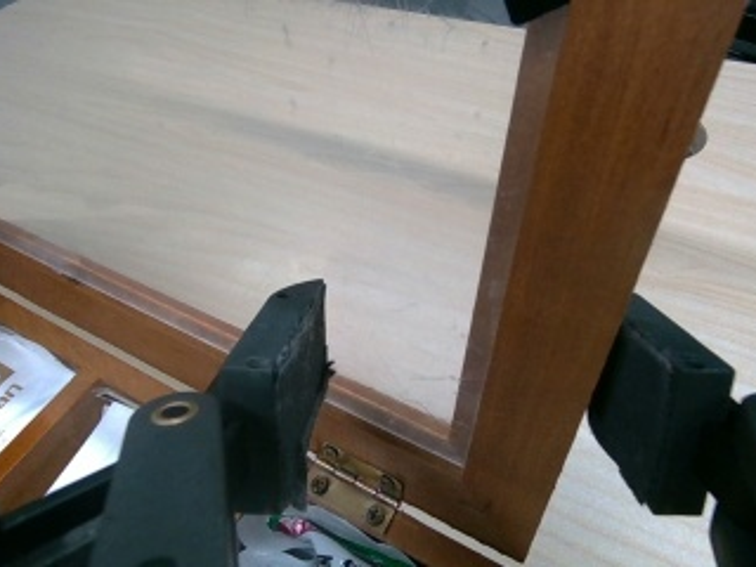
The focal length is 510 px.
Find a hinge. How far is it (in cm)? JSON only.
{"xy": [353, 490], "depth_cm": 12.5}
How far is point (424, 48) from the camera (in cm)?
34.9
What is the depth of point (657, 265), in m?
0.222
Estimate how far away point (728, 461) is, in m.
0.066
